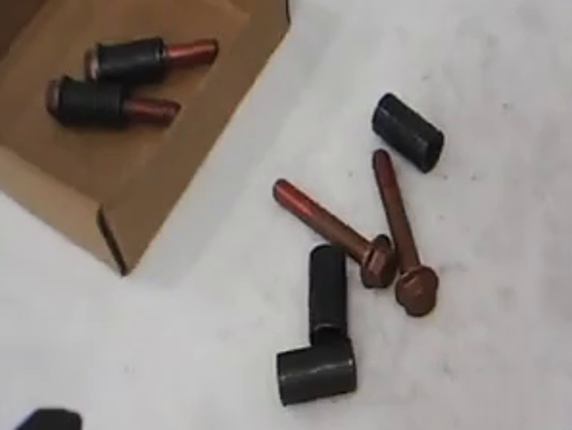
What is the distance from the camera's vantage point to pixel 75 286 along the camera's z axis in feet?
1.35

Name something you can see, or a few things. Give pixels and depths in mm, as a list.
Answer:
- sleeve (407, 135): 404 mm

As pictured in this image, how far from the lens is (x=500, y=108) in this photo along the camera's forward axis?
0.43m

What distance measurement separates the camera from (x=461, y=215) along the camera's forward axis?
39.7 centimetres

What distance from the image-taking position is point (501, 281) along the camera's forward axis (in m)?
0.38

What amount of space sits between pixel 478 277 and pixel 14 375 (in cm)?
19.2

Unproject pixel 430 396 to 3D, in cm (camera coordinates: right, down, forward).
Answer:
(5.4, 6.8, 35.3)

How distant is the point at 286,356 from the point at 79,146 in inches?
5.96

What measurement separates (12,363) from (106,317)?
0.136ft

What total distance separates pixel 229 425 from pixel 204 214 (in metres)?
0.10

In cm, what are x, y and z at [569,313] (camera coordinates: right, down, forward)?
(10.9, 3.8, 36.3)

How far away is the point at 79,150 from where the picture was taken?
0.44 metres

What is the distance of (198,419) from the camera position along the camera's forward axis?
0.36 metres

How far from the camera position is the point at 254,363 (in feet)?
1.23

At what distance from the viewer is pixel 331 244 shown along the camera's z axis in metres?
0.39
